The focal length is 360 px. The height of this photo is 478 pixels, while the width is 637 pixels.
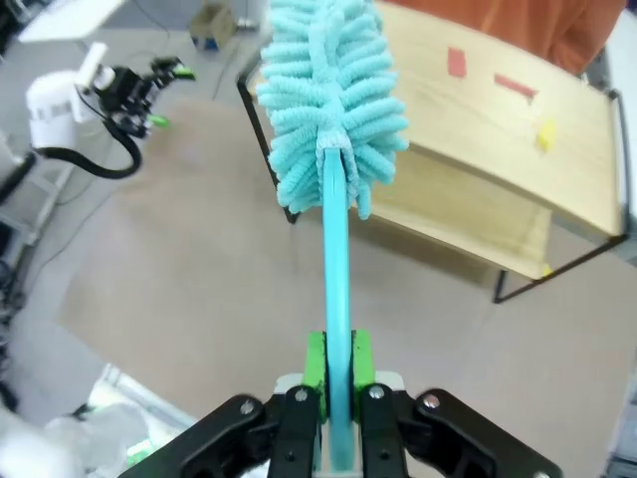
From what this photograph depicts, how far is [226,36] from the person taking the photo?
1.976 metres

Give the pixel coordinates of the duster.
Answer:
(329, 100)

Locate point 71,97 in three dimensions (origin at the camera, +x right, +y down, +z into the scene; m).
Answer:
(-0.423, -0.258, 0.478)

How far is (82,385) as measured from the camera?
1.402 meters

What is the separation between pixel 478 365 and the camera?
21.82 inches

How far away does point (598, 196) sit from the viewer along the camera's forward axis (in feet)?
0.886

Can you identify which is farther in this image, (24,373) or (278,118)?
(24,373)

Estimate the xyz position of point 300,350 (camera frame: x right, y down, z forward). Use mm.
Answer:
(-28, 173, 585)

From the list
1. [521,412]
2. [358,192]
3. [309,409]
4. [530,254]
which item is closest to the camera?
[309,409]

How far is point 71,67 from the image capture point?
6.821 feet

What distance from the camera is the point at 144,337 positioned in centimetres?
60.5

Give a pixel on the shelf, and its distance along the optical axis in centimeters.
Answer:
(498,149), 29.0 centimeters

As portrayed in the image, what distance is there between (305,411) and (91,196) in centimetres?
207.6

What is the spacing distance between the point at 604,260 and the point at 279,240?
0.680 m

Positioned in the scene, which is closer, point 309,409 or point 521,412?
point 309,409

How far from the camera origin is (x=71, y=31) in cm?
95.3

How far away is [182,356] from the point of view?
1.942 ft

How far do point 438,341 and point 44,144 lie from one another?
78.5cm

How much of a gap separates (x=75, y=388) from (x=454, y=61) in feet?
6.374
